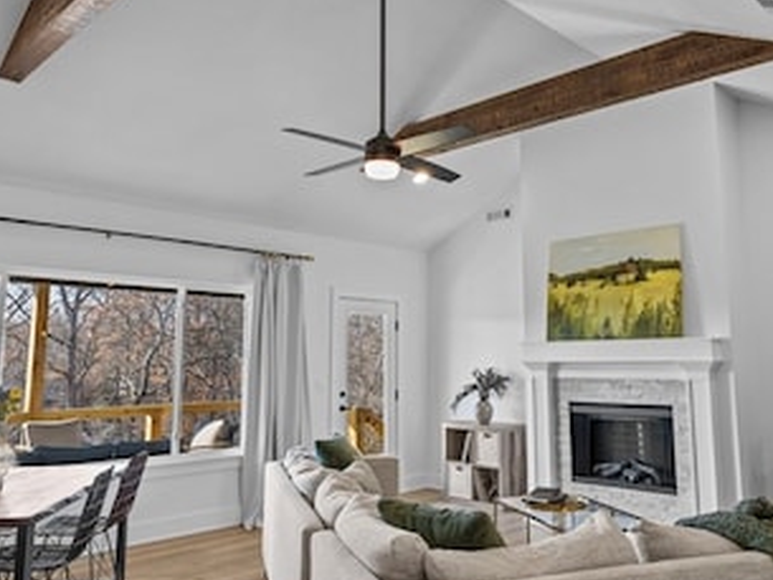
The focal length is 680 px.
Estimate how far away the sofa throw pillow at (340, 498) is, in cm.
301.5
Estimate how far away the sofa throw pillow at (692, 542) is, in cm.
237.7
